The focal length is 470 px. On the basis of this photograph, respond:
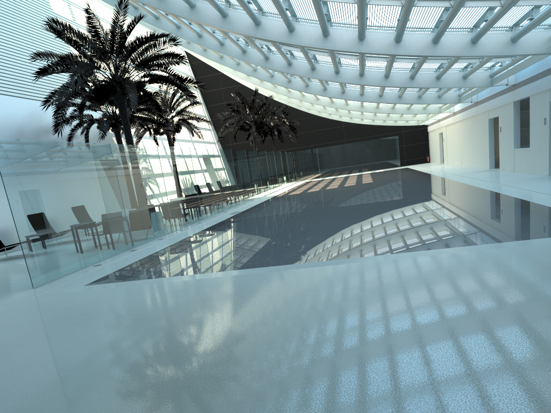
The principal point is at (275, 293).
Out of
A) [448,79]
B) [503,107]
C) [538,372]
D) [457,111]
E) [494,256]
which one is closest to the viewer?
[538,372]

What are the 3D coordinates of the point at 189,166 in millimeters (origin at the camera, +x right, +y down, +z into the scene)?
(-3086, -4552, 16762)

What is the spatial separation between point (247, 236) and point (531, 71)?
38.6ft

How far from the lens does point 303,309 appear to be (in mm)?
5019

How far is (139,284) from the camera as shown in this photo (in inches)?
305

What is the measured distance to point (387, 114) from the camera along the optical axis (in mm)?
34220

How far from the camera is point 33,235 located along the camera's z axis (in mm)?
8690

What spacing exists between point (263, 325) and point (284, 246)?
4892 mm

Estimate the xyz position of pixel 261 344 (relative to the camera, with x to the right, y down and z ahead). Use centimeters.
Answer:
(-13, 46, 418)

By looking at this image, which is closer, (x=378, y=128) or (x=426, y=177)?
(x=426, y=177)

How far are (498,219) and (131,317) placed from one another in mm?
7036

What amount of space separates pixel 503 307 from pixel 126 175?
34.5 feet

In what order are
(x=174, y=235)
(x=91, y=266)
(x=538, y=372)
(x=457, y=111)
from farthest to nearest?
1. (x=457, y=111)
2. (x=174, y=235)
3. (x=91, y=266)
4. (x=538, y=372)

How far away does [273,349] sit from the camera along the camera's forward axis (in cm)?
404

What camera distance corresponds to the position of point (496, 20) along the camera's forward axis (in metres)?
10.0

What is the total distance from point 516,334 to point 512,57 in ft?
47.9

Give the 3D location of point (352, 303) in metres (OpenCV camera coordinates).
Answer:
(0.81, 0.10, 4.98)

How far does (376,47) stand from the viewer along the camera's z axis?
12.5 m

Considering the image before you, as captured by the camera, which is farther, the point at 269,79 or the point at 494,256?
the point at 269,79

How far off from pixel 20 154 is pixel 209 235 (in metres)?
5.34

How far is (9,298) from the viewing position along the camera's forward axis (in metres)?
8.00

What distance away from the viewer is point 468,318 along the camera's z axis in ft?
13.4

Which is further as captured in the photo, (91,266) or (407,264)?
(91,266)
